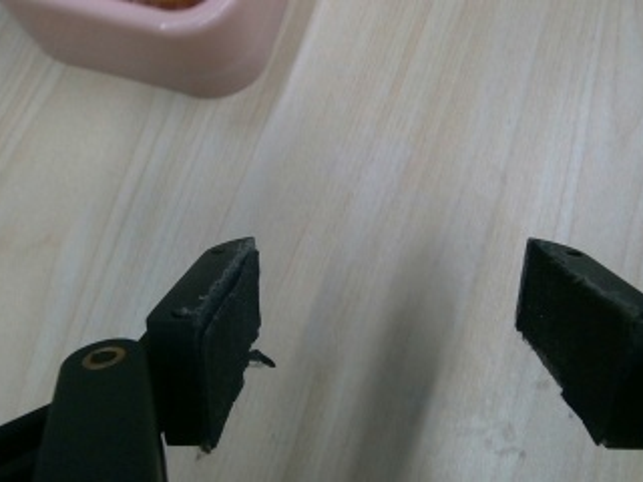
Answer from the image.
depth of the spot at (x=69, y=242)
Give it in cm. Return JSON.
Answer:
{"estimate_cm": 14.7}
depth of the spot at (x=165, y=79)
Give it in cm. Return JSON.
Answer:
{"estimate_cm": 14.9}
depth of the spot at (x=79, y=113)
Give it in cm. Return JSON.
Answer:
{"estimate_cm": 15.6}
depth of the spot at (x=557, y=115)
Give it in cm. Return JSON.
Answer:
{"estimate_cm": 14.8}
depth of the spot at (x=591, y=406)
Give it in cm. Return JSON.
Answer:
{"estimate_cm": 7.3}
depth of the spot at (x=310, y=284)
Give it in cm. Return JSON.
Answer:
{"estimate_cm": 14.1}
